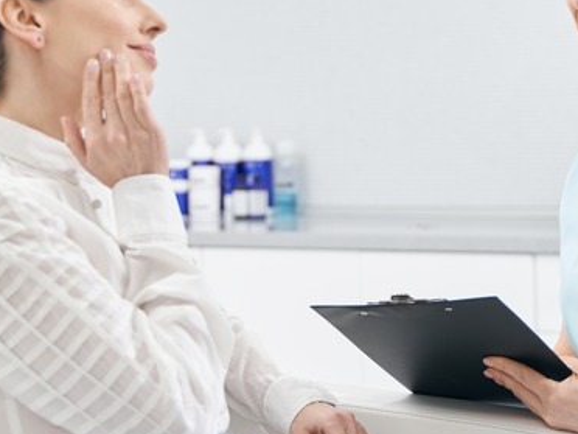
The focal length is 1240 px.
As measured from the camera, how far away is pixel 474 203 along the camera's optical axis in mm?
3098

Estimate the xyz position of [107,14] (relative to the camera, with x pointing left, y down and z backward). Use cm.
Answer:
(19, -22, -135)

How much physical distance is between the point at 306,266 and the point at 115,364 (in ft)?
5.56

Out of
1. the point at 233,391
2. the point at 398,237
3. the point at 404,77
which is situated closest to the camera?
the point at 233,391

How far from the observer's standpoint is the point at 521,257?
2562mm

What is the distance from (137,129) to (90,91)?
7 centimetres

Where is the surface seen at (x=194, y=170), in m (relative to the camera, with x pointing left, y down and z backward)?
(0.24, -0.12, -3.18)

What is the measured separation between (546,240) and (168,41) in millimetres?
1365

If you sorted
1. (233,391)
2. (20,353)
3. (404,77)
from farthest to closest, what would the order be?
(404,77), (233,391), (20,353)

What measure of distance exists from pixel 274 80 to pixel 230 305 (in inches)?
27.7

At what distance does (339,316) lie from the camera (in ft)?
4.46

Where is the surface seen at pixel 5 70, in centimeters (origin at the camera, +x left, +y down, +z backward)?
(30, -16, -135)

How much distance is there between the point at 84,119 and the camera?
1.28m

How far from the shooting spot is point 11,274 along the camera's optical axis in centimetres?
114

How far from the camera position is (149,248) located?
1222 millimetres

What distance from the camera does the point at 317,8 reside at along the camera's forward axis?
3.25 meters

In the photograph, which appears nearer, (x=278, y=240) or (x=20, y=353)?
(x=20, y=353)

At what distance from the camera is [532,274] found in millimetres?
2554

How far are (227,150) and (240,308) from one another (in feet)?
1.70

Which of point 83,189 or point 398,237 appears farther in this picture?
point 398,237

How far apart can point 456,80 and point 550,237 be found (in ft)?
2.32

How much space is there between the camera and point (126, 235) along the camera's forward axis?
4.04 ft

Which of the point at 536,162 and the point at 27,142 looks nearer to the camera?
the point at 27,142
